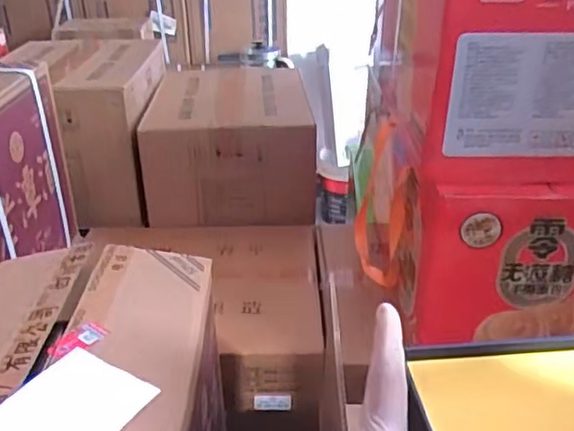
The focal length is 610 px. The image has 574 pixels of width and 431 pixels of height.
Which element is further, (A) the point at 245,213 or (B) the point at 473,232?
(A) the point at 245,213

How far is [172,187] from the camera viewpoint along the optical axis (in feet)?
3.63

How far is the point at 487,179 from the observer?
2.188ft

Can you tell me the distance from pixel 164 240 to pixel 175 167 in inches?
5.18

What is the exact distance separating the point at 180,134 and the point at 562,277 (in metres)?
0.66

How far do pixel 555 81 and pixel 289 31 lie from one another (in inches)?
74.37

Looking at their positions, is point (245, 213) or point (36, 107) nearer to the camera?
point (36, 107)

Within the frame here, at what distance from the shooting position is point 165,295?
0.58 metres

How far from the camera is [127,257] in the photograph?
0.64 meters

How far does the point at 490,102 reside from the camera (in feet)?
2.06

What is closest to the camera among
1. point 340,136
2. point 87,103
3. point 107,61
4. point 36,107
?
point 36,107

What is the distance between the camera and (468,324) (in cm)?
72.8

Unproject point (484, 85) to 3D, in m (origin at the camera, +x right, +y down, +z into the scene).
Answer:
(0.197, -0.130, 0.617)

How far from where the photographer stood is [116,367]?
0.49 metres

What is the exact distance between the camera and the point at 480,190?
66.3 cm

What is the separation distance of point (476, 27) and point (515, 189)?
7.24 inches

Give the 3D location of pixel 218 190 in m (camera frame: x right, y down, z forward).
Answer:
(-0.126, -0.045, 1.113)

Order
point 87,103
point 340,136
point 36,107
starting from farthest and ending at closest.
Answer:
point 340,136, point 87,103, point 36,107

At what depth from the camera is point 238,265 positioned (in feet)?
3.24

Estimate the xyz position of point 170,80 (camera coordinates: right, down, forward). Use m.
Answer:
(-0.266, -0.310, 1.379)

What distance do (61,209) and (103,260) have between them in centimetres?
42.2

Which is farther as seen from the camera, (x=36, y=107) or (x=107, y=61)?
(x=107, y=61)

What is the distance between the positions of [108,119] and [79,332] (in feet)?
2.01
